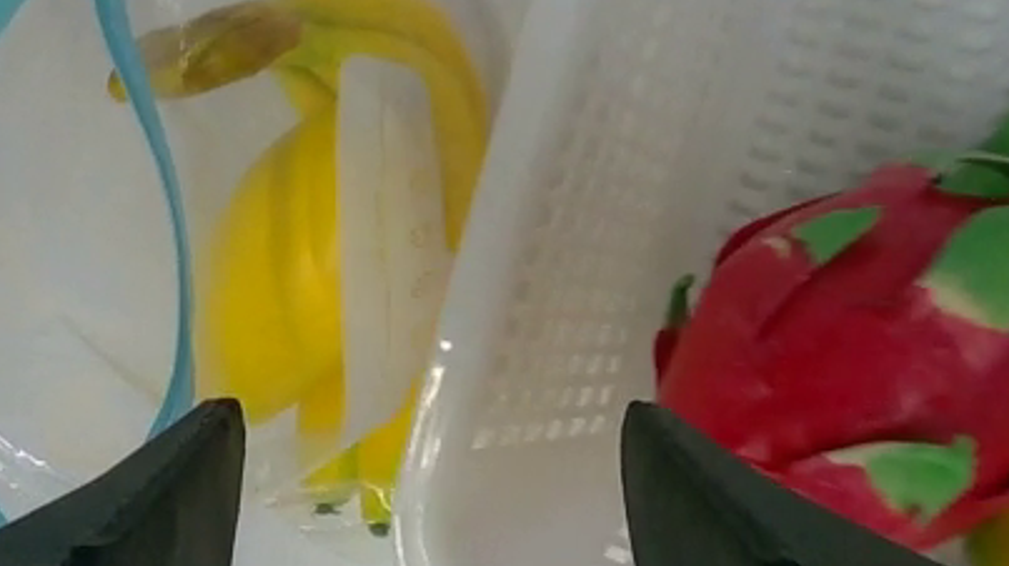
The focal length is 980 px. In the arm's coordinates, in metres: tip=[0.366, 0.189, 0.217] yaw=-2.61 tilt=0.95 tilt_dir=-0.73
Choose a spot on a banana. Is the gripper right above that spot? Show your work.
Banana: pixel (271, 276)
Where the gripper would land: (660, 367)
Gap right in the image ~ -0.099 m
Gap up in the image ~ 0.029 m
Image right, in the arm's axes = (cos(yaw), sin(yaw)) = (cos(-2.61), sin(-2.61)) = (-0.862, -0.507)
Image up, in the arm's axes = (-sin(yaw), cos(yaw)) = (0.507, -0.862)
Move = gap right * image right + gap up * image up = -0.099 * (-0.862, -0.507) + 0.029 * (0.507, -0.862) = (0.100, 0.025) m
New position = tip + move = (0.366, 0.189) + (0.100, 0.025) = (0.466, 0.214) m
Distance to move = sqrt(0.100**2 + 0.025**2) = 0.103 m
Lined up (within 0.02 m)? 0.103 >= 0.02, so no
